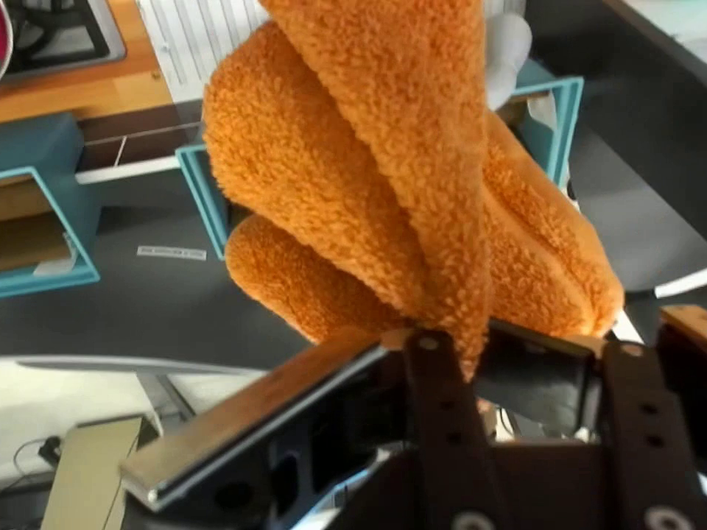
What depth does the camera see point x=84, y=358 at in mm? -> 360 mm
From the camera's point of view, which is nearer: point x=551, y=500 or point x=132, y=28? -> Point x=551, y=500
What's the depth of point x=52, y=75 in this frame in mm? -> 434 mm
Checking: how far is point x=524, y=146 from my camera right now in mm? -> 402 mm
Tell me the distance between the camera and point x=224, y=361. Give it in mm. -> 416 mm
Does point x=41, y=230 sit beyond the 210 mm mark from the camera? -> Yes
